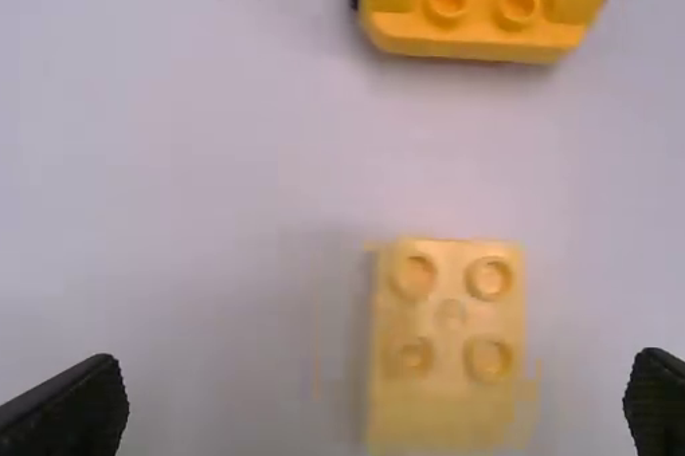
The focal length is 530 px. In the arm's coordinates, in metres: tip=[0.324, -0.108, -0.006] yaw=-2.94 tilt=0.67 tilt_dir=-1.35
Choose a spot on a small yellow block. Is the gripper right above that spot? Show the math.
Small yellow block: at (451, 348)
Where the gripper would land: (378, 373)
Offset right in the image ≈ 0.015 m
Offset up in the image ≈ 0.005 m
Image right, in the arm's axes = (cos(yaw), sin(yaw)) = (cos(-2.94), sin(-2.94)) = (-0.980, -0.200)
Image up, in the arm's axes = (-sin(yaw), cos(yaw)) = (0.200, -0.980)
Move = offset right × image right + offset up × image up = 0.015 × (-0.980, -0.200) + 0.005 × (0.200, -0.980) = (-0.014, -0.008) m
Target = tip + move = (0.324, -0.108) + (-0.014, -0.008) = (0.310, -0.116) m
Distance to move = √((-0.014)² + (-0.008)²) = 0.016 m
Lined up (within 0.02 m)? 0.016 < 0.02, so yes
